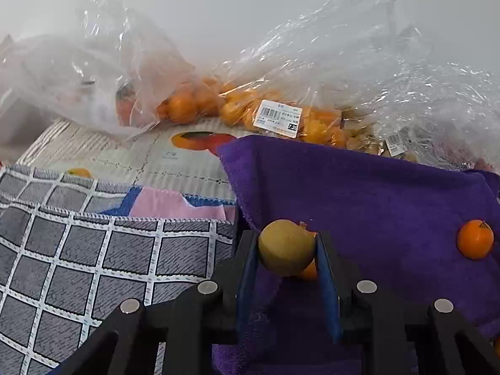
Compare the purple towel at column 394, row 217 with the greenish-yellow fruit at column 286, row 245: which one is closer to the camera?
greenish-yellow fruit
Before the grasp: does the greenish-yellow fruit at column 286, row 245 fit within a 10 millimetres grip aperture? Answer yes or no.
no
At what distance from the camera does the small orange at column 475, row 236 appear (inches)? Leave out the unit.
8.0
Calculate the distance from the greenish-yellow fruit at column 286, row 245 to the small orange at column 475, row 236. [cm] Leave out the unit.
21.7
